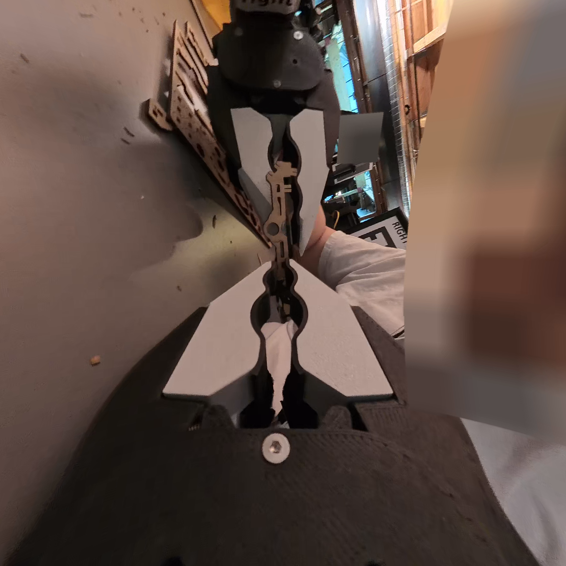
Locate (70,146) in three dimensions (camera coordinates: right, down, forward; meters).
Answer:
(-0.079, -0.051, 0.088)

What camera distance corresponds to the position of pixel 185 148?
0.565 ft

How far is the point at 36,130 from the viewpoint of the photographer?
0.08m

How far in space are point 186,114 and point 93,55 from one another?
0.225 ft

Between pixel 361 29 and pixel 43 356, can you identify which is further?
pixel 361 29

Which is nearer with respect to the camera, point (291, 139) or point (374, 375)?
point (374, 375)

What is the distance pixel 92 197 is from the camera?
91 mm

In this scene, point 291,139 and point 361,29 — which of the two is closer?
point 291,139

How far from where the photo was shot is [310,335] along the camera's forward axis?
0.08 m

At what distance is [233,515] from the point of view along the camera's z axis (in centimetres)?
4.2

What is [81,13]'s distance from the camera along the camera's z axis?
0.370 ft

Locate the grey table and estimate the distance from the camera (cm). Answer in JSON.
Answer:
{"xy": [76, 214], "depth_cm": 8.3}

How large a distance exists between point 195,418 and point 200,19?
44.1 cm

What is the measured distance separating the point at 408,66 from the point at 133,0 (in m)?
6.70

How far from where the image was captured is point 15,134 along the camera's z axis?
73 millimetres

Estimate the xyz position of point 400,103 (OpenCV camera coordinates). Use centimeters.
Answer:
(244.3, -373.3, 495.0)

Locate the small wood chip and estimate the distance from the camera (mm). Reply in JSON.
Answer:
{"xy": [95, 360], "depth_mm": 76}

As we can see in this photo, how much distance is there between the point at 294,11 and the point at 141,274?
0.20 m

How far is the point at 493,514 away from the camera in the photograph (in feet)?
0.15
